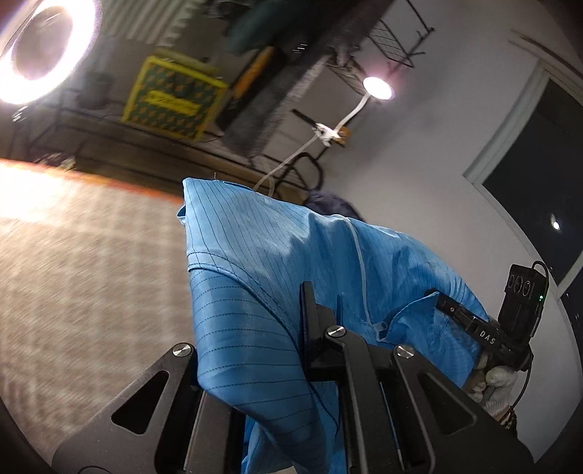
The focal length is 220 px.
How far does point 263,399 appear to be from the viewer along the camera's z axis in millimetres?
52

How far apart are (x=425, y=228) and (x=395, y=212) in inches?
8.48

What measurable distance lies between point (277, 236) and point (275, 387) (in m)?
0.086

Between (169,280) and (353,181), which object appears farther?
(353,181)

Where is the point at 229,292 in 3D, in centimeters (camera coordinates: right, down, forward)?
(-2.3, 2.3, 8.0)

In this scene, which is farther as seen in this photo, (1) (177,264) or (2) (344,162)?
(2) (344,162)

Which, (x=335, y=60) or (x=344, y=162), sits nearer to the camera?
(x=335, y=60)

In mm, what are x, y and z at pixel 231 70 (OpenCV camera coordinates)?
(-260, -694, 764)

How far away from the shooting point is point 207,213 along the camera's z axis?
0.378 feet

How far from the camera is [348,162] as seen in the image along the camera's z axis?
149.4 cm

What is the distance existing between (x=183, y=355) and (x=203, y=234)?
0.057 m

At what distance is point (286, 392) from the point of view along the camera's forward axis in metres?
0.057

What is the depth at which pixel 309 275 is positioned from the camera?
0.138m

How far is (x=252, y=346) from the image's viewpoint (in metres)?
0.065

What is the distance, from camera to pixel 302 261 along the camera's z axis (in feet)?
0.443

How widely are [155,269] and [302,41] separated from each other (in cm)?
70.5

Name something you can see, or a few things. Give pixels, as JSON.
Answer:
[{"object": "worktop", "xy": [73, 255]}, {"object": "blue coat", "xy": [273, 263]}]

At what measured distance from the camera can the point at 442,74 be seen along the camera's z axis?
957 mm
